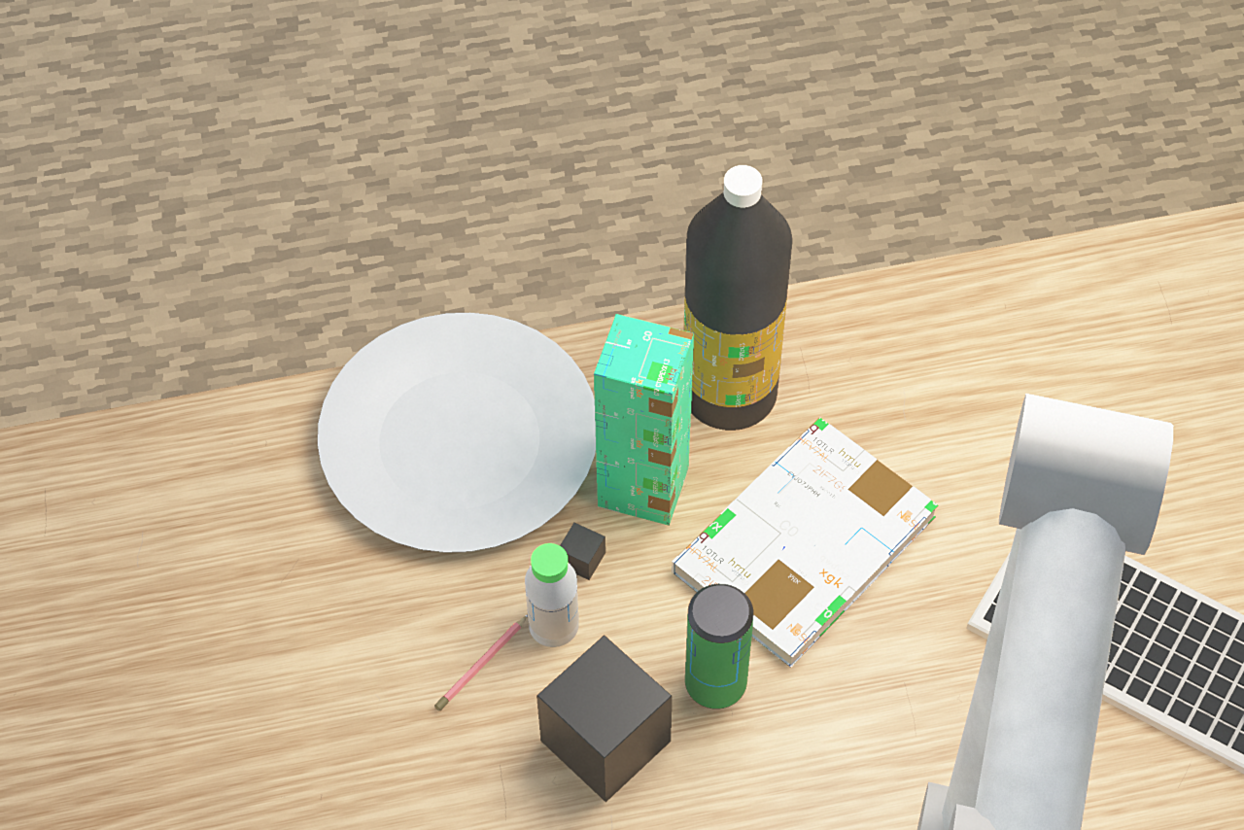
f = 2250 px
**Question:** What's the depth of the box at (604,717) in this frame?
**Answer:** 1.79 m

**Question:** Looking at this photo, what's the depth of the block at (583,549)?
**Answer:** 1.94 m

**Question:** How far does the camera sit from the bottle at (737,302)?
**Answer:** 1.86 m

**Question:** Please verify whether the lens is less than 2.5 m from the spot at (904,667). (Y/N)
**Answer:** Y

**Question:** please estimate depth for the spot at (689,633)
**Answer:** 1.80 m

